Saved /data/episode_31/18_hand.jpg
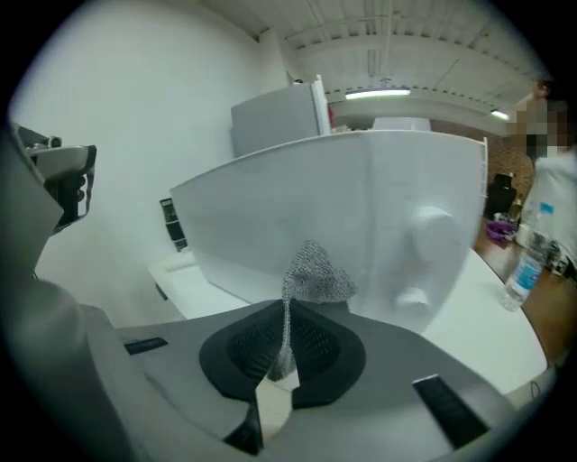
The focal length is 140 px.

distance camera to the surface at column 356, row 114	285.5 cm
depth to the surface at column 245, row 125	75.1 cm
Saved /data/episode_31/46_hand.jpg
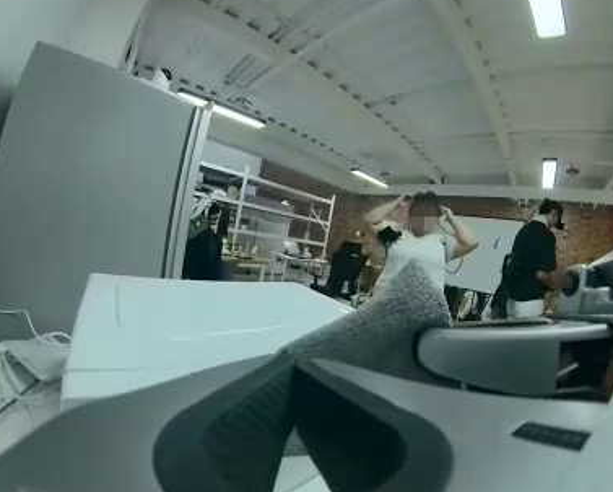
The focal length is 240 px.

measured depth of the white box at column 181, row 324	28.9 cm
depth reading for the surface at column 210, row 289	46.2 cm
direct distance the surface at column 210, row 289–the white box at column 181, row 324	17.7 cm
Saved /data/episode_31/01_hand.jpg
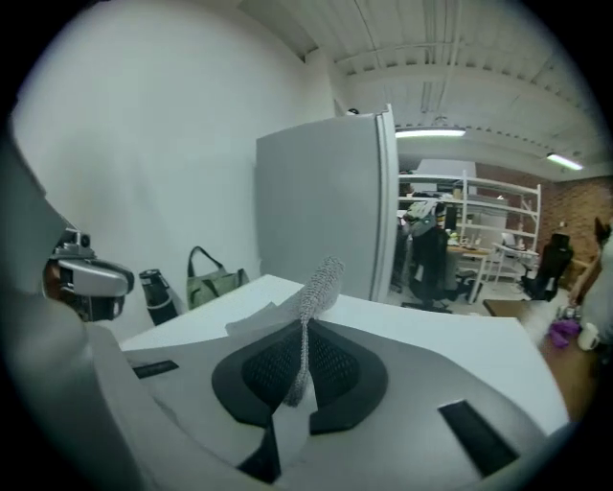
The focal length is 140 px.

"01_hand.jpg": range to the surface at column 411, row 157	295.8 cm
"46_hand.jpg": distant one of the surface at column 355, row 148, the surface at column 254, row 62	the surface at column 355, row 148
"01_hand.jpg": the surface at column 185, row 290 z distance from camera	52.3 cm
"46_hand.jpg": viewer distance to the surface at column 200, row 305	37.2 cm
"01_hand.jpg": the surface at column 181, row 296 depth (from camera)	50.3 cm
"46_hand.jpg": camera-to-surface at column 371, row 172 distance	513.3 cm
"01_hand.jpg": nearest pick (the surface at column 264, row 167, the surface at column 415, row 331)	the surface at column 415, row 331
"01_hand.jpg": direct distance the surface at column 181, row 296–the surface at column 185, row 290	3.3 cm
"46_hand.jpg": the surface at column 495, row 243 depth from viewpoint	285.2 cm
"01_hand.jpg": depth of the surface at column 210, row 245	62.6 cm
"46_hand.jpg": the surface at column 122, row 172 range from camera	61.1 cm
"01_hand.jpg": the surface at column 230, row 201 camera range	68.9 cm
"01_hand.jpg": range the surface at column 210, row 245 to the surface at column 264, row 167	45.4 cm
